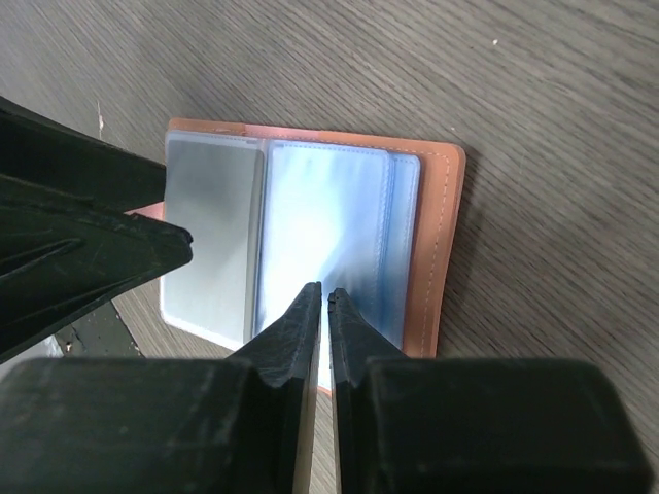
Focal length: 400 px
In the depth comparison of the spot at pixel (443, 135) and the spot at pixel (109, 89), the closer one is the spot at pixel (443, 135).
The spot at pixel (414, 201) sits 126 mm from the camera.
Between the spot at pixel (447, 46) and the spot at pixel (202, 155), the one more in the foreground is the spot at pixel (447, 46).
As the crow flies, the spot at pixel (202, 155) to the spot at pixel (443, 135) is 104 mm.
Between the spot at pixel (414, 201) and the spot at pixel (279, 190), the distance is 55 mm.
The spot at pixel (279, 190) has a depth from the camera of 155 mm.
